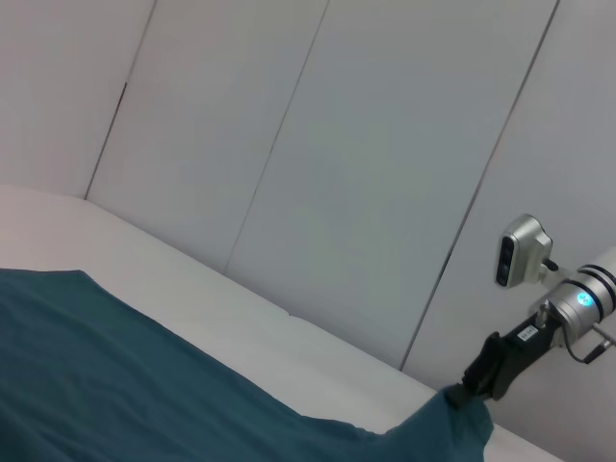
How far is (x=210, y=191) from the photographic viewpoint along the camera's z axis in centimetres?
113.5

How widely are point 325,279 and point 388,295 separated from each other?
115 millimetres

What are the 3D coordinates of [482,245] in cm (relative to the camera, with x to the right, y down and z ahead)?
(27.9, 1.6, 90.8)

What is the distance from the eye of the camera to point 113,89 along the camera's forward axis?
119.0 centimetres

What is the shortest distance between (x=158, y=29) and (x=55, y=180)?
364mm

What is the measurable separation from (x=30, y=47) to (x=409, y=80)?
0.642 metres

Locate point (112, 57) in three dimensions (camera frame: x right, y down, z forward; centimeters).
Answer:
(-36.9, -34.8, 115.3)

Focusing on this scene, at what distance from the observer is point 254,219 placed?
3.578 ft

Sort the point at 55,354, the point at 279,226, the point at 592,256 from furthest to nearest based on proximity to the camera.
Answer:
the point at 279,226 → the point at 592,256 → the point at 55,354

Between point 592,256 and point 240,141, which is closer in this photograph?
point 592,256

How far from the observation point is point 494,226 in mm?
903

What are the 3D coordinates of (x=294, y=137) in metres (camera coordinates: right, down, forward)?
(-0.014, -0.178, 1.062)

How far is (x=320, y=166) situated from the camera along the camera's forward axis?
1.036 meters

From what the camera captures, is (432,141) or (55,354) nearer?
(55,354)

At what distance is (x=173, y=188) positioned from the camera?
1171 mm

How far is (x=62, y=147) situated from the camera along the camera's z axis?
1146mm

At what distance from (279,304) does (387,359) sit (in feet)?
0.724

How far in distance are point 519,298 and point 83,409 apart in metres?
0.656

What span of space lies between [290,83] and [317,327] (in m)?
0.443

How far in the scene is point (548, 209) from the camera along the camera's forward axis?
0.871 meters

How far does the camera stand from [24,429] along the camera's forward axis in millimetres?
363

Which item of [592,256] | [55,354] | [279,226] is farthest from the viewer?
[279,226]

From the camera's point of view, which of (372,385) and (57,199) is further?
(57,199)
